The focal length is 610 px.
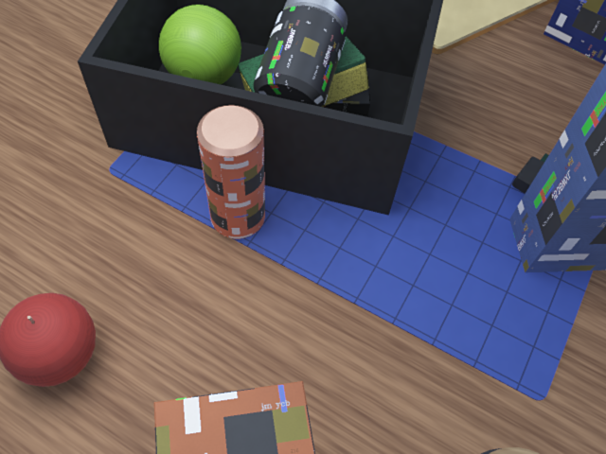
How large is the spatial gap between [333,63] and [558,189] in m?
0.21

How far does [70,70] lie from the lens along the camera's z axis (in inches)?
27.29

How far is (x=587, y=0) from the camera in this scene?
691mm

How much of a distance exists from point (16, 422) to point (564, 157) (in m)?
0.49

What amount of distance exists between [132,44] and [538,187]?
0.41 meters

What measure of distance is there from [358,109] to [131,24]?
244 millimetres

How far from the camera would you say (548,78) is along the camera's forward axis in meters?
0.72

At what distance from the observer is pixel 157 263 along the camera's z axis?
567mm

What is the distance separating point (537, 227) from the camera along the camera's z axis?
0.55 meters

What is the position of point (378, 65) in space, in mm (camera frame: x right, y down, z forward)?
(86, -184, 699)

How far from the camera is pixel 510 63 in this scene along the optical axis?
0.73 meters

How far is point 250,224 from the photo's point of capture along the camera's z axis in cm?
56.4

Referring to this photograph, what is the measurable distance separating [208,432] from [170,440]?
2.1cm

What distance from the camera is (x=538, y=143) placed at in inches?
26.11

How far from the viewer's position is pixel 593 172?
45.5cm

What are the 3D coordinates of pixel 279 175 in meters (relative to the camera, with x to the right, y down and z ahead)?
(-0.023, -0.051, 0.596)

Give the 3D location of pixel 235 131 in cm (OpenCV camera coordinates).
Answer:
(-5.4, -7.5, 47.9)

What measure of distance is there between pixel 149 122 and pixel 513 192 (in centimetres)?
36.9

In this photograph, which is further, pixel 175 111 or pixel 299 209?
pixel 299 209
